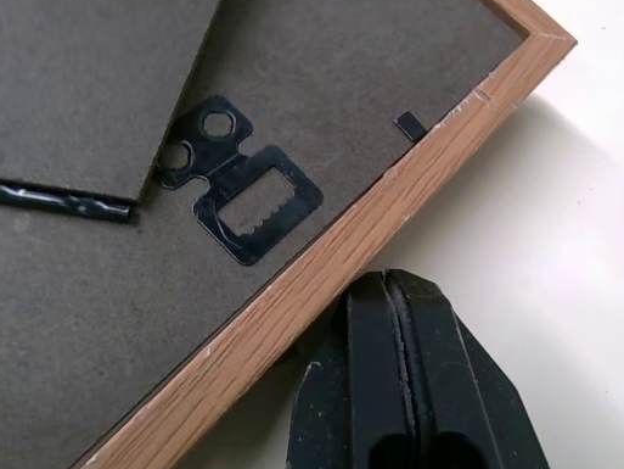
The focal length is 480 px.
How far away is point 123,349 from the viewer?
79 millimetres

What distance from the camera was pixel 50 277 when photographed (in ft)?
0.265

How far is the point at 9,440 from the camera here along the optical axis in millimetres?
71

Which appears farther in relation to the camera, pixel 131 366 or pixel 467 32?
pixel 467 32

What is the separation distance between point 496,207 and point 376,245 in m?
0.053

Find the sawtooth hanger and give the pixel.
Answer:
(247, 194)

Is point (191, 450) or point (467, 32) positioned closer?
point (191, 450)

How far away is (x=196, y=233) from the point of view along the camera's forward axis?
88 mm

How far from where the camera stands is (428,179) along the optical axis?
93mm

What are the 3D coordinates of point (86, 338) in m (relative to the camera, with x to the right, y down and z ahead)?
(-0.036, 0.017, 0.078)

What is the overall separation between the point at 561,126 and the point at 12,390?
5.72 inches

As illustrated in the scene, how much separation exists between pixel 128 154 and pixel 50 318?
0.102 feet

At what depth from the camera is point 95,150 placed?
0.087 meters

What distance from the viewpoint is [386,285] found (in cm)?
8.4

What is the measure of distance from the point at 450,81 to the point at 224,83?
0.163 feet

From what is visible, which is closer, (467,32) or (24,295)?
(24,295)

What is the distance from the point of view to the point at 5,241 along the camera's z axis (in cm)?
8.1

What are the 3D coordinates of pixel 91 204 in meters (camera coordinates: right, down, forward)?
(-0.038, -0.005, 0.085)
